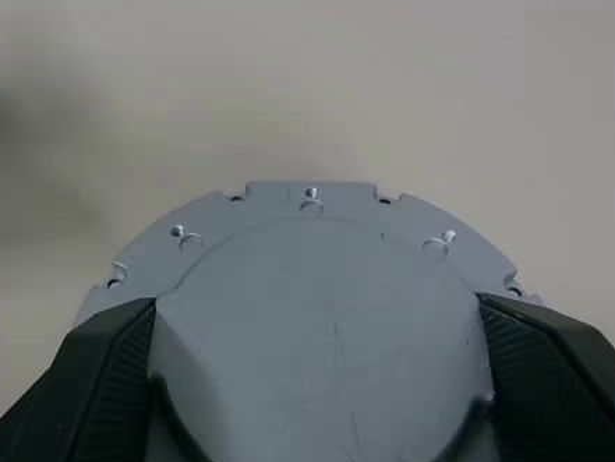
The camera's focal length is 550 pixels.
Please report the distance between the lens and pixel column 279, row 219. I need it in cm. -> 10.5 centimetres
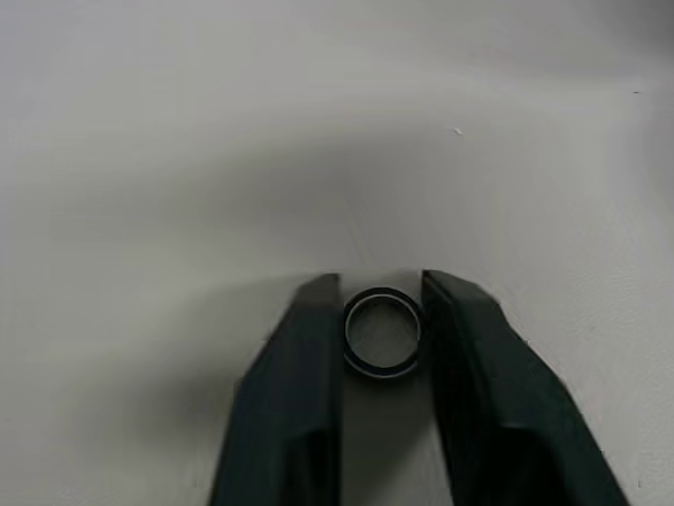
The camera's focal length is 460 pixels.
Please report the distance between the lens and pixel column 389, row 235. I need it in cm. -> 10.7 centimetres
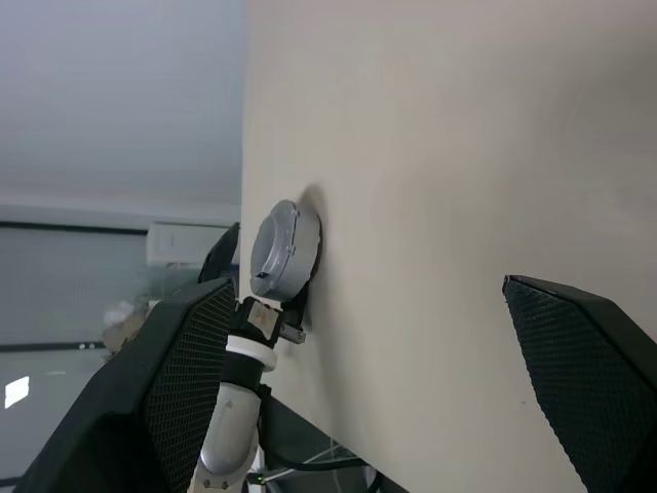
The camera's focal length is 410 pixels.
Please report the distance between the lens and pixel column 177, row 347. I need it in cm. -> 6.6 centimetres
